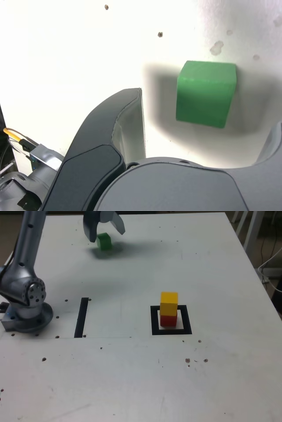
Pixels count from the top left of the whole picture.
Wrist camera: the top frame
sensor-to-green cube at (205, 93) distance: 12.4 cm.
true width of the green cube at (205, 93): 3.9 cm.
